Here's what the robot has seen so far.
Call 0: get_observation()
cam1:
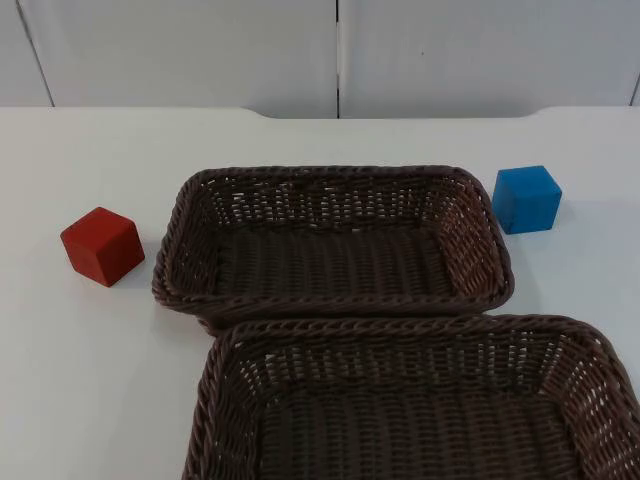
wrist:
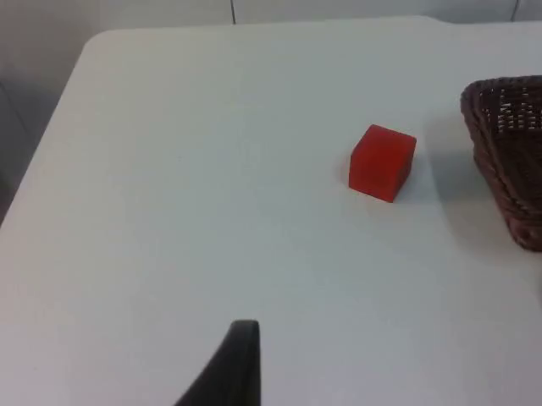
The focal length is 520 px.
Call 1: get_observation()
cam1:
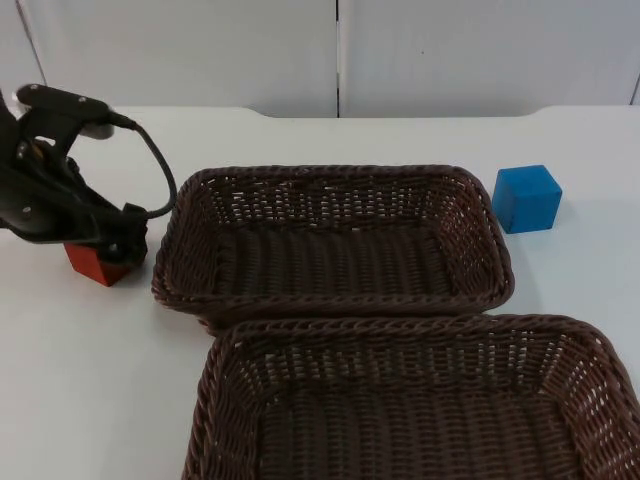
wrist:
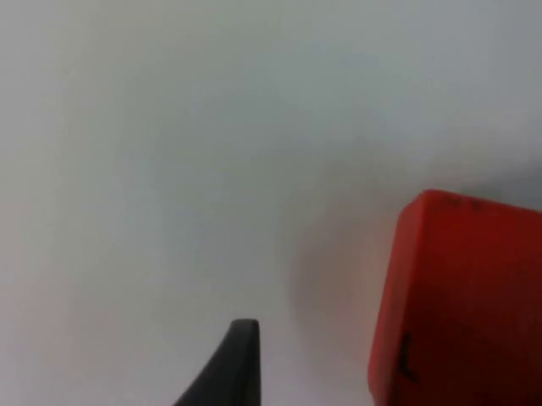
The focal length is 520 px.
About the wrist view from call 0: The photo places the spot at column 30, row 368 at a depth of 427mm.
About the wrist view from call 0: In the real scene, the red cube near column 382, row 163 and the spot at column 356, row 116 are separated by 136mm, point to point.
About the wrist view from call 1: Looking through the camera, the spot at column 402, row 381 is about 110mm away.
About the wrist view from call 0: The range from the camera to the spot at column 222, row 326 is 442mm.
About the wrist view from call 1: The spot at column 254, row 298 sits 163mm from the camera.
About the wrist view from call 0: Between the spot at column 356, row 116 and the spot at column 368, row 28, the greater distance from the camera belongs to the spot at column 368, row 28.
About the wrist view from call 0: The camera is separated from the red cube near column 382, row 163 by 493mm.
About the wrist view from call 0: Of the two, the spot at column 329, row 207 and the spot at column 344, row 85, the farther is the spot at column 344, row 85.
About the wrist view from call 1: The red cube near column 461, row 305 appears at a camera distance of 110mm.
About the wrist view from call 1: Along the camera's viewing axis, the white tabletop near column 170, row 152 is 173mm out.
